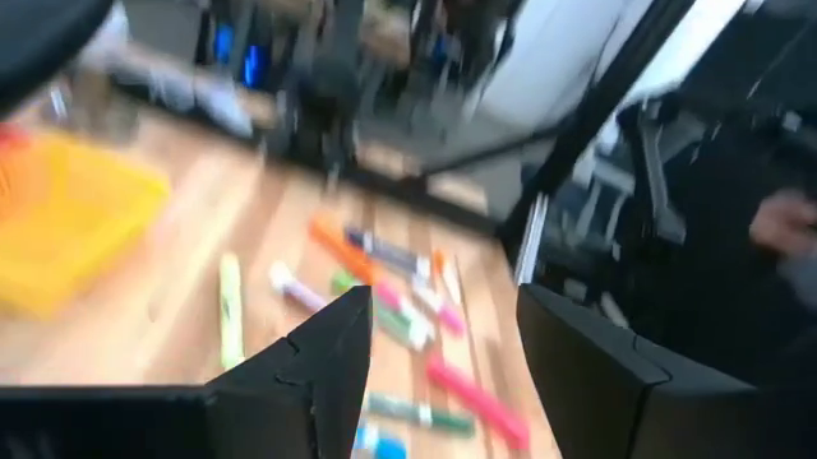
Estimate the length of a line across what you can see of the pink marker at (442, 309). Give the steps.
Real size ≈ 8.8 cm
Edges: (414, 279), (462, 330)
Size in pixels = √((462 - 414)² + (330 - 279)²) = 70 px
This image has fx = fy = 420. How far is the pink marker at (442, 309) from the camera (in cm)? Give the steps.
Distance from the camera = focal length × real size / size in pixels = 420 × 8.8 / 70 = 52.8 cm
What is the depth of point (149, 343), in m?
0.32
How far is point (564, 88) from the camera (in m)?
4.01
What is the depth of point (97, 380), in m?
0.29
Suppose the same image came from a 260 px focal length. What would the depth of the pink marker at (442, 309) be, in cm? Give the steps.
Distance from the camera = focal length × real size / size in pixels = 260 × 8.8 / 70 = 32.7 cm
